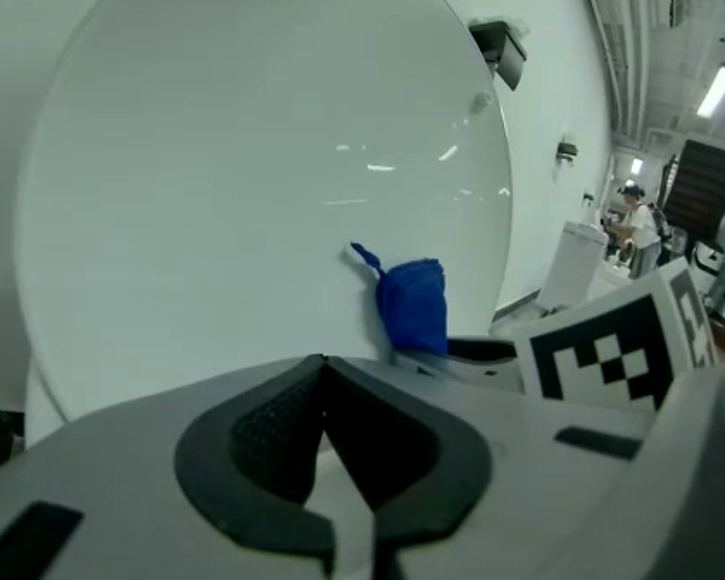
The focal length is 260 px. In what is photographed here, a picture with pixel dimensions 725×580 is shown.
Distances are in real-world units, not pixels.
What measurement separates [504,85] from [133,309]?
41.02 inches

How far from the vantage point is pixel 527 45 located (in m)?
0.644

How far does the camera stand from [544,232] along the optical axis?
5.080 feet

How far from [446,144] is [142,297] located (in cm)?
24.9

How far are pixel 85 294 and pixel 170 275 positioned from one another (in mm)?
42

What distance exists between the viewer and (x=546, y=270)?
6.689 ft

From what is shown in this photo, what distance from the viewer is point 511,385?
125mm

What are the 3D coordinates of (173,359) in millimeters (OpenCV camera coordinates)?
(-97, 42, 117)

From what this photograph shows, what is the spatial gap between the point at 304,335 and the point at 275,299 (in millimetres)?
35

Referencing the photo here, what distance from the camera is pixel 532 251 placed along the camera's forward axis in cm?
149.9

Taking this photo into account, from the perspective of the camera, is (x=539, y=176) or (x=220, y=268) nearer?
(x=220, y=268)

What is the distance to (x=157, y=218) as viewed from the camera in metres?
0.100

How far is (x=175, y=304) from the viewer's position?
0.114 meters

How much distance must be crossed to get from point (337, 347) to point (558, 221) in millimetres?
2203

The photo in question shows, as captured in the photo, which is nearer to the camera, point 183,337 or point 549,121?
point 183,337

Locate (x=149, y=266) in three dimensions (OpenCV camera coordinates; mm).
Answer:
(-102, -7, 101)

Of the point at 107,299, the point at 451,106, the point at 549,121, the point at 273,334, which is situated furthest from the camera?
the point at 549,121

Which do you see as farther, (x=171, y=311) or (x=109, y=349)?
(x=171, y=311)

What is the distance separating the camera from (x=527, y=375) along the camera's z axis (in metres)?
0.106

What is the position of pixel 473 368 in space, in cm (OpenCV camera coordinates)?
(6.7, 4.8, 15.7)

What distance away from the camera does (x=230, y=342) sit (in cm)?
14.2

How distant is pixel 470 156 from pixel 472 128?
0.089 feet

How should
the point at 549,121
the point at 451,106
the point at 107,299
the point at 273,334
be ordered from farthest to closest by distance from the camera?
the point at 549,121 > the point at 451,106 > the point at 273,334 > the point at 107,299
